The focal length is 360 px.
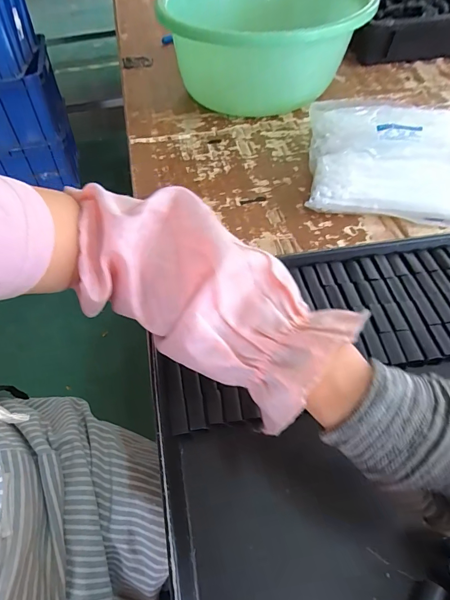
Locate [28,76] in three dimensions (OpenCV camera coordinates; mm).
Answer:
(-800, -839, 1524)

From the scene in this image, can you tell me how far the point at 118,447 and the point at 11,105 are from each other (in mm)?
1730

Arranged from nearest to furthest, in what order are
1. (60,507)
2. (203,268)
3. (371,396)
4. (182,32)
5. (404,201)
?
1. (371,396)
2. (203,268)
3. (60,507)
4. (404,201)
5. (182,32)

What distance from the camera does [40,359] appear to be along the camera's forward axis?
1233 mm

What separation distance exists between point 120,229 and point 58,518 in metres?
0.288

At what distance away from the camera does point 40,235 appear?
212 mm

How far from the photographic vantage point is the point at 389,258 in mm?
416

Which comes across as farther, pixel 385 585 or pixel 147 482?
pixel 147 482

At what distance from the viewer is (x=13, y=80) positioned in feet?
4.917

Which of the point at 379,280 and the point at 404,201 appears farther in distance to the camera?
the point at 404,201

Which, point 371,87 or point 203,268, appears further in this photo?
point 371,87

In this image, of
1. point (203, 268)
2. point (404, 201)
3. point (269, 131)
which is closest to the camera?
point (203, 268)

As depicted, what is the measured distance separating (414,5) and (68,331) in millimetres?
1220

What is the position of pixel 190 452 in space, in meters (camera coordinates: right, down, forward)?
(-0.030, 0.130, 0.274)

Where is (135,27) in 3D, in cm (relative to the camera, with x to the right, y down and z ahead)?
(-22.5, -60.0, 94.8)

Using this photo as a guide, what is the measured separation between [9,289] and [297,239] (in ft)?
1.094

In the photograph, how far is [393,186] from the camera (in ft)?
1.589

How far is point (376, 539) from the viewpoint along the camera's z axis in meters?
0.239

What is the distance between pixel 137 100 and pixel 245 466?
0.657m

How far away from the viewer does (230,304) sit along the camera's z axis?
0.234m

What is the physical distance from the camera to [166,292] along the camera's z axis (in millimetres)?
252

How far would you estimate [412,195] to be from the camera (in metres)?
0.484

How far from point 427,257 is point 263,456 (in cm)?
27.8
